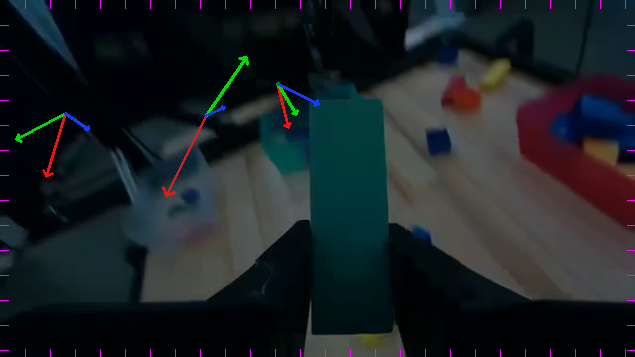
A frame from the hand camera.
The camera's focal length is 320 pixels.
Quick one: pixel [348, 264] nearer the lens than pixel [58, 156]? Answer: yes
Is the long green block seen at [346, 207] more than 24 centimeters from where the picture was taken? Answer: no
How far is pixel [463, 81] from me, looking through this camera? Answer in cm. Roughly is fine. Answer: around 59 centimeters
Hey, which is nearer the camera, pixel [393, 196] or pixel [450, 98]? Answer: pixel [393, 196]
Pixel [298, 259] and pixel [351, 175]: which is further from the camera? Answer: pixel [351, 175]
